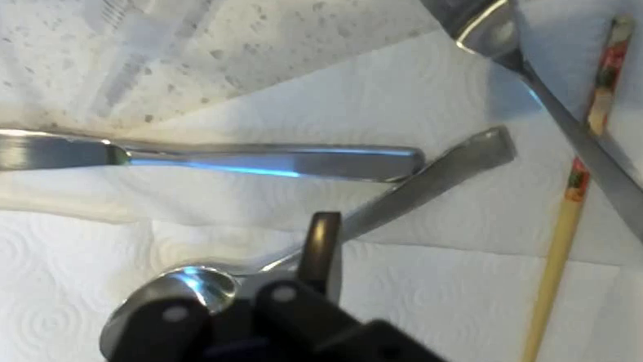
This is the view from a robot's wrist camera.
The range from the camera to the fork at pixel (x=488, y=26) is 22cm.
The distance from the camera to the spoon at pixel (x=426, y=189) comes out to 26cm.
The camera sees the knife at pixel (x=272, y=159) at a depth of 25cm.
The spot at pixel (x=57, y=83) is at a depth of 25cm.
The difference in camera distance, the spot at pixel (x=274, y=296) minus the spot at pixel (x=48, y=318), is -17cm.
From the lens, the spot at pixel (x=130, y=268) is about 28cm away.
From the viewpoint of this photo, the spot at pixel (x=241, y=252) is 28cm away.
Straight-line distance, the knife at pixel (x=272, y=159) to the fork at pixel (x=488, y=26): 10cm.
